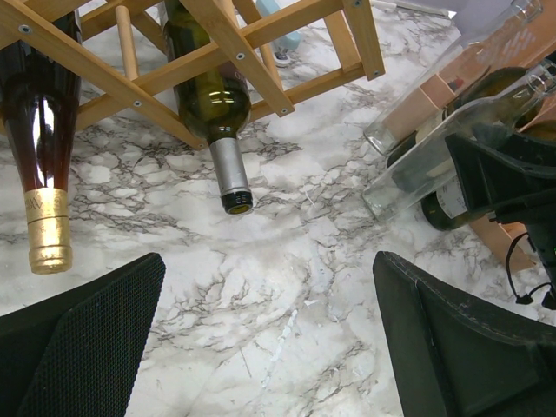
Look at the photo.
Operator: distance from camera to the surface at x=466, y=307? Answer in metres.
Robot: ~0.088 meters
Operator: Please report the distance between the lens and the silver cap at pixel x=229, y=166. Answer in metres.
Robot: ~0.349 meters
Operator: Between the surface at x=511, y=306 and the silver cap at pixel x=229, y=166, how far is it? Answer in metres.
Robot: ~0.493 meters
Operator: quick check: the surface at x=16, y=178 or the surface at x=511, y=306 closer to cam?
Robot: The surface at x=16, y=178
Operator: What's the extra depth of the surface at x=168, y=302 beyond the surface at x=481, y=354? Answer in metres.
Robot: ~0.294 meters
